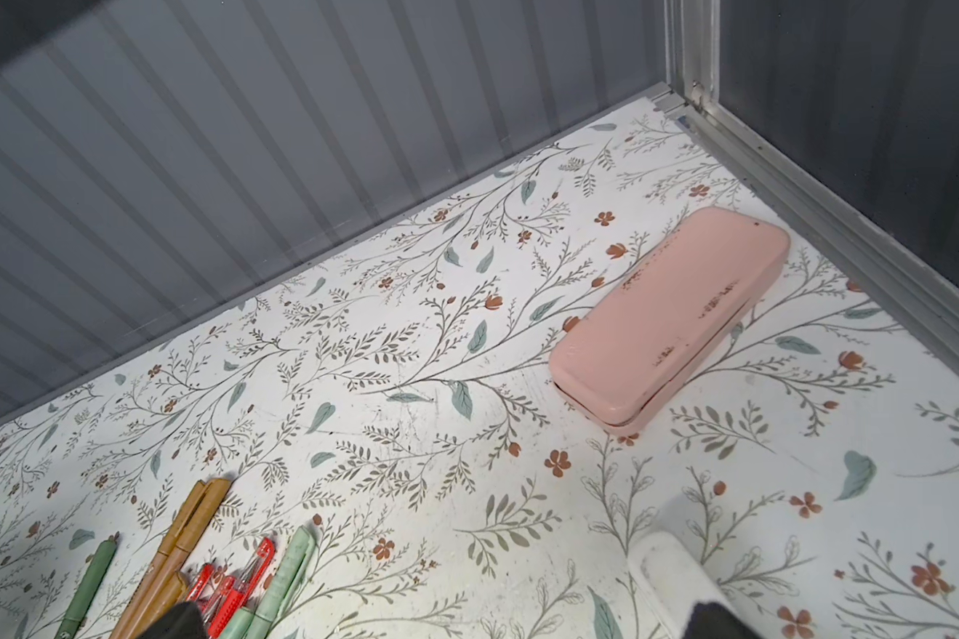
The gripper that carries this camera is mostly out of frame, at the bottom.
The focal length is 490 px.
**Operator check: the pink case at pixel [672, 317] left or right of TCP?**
Right.

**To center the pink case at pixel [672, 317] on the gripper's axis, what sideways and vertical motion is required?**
13.4 centimetres right, then 2.9 centimetres down.

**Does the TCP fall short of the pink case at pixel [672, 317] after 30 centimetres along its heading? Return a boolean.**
False

